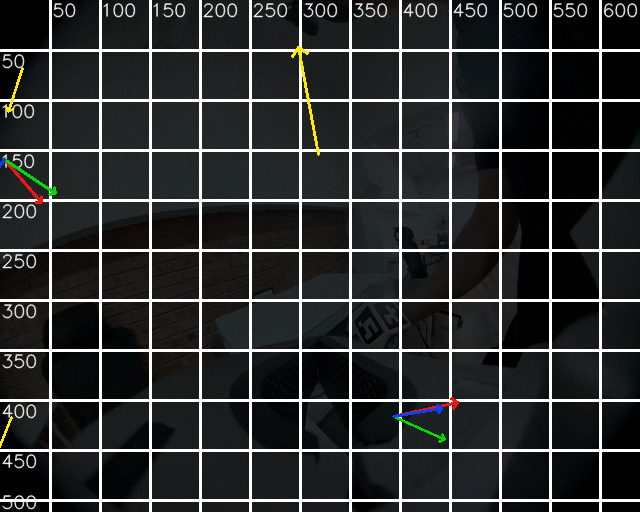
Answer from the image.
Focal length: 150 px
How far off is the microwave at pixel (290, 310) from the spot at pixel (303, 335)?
0.112 meters

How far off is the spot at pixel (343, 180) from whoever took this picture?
1.423 meters

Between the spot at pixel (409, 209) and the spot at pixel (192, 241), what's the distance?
4.442 meters

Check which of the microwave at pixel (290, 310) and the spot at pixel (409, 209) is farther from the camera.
the spot at pixel (409, 209)

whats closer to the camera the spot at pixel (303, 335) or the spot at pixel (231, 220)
the spot at pixel (303, 335)

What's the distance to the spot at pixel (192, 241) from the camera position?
0.636 meters

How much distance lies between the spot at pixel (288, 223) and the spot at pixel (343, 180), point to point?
0.767 meters

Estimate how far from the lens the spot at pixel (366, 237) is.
1.511 meters

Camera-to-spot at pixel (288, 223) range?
1.081 meters

